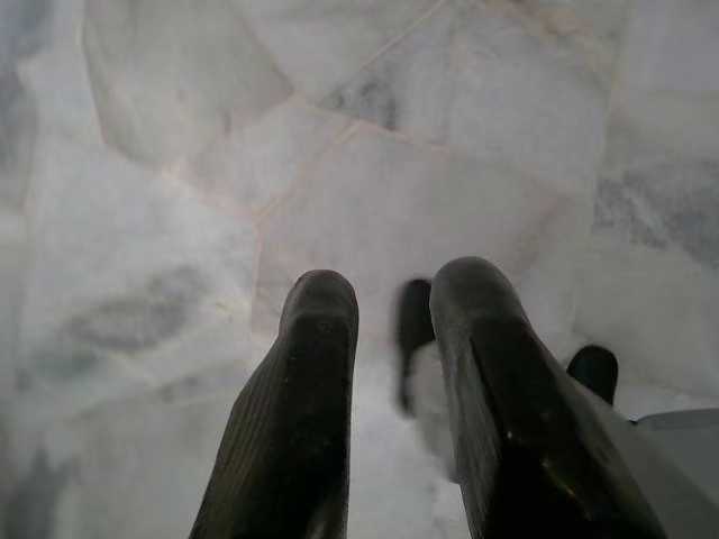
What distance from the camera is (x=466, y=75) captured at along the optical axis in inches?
25.71

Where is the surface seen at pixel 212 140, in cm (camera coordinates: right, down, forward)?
(-21.2, -17.8, 65.6)

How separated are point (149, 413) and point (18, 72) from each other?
525 mm

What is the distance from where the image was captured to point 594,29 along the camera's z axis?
0.656 meters

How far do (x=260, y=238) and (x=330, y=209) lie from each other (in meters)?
0.110

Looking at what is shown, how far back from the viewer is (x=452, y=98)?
65.4 centimetres

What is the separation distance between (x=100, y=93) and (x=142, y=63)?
74 millimetres

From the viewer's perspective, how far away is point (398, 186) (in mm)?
656

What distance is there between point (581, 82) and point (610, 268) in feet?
0.897

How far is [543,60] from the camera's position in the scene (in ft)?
2.149

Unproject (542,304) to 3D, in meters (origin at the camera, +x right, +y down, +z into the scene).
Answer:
(0.264, 0.057, 0.666)

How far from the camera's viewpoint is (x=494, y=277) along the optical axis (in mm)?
95

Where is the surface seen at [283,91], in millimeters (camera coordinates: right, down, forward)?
(-110, -248, 652)

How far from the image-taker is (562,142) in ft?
2.163

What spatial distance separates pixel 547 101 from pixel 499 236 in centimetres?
20.6

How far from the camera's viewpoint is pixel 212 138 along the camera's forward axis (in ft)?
2.153

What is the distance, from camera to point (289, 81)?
65.2 centimetres

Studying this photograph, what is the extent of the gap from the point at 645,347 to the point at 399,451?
396mm
